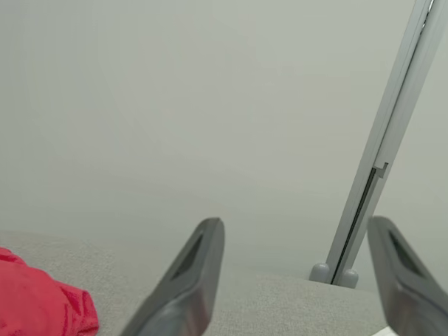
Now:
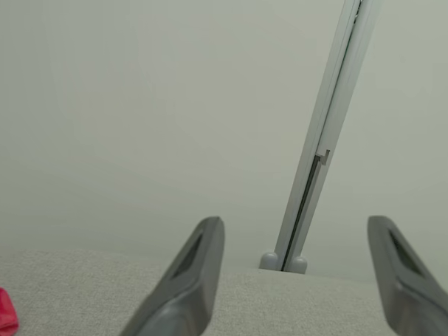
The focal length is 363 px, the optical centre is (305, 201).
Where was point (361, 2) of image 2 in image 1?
[429, 12]
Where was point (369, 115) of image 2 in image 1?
[431, 128]
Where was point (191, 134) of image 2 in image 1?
[252, 143]
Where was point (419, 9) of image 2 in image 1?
out of view
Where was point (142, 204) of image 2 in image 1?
[202, 208]
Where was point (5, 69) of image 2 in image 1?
[85, 76]
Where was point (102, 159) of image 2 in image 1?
[167, 163]
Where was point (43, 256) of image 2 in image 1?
[117, 258]
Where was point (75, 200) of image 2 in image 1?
[141, 202]
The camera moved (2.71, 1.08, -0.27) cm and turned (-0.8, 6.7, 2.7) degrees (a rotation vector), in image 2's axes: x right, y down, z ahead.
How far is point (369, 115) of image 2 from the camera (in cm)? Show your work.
In image 1: (431, 128)
Lens distortion: small
With the camera's turn undone = (431, 128) rotated by (0.8, -6.7, -2.7) degrees = (382, 120)
Shift in x = 382 - 369 = 13 px
Pixels from centre = 382 - 305 = 77 px
Depth = (focal length · move right - pixels from centre · move ahead) / shift = (363 · 2.71 - 77 · (-0.27)) / 13 = (983.73 - (-20.79)) / 13 = 1004.52 / 13 = 77.3 cm
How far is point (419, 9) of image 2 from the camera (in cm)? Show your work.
In image 1: out of view, so can't triangulate
Depth by eye ≈ 71.9 cm
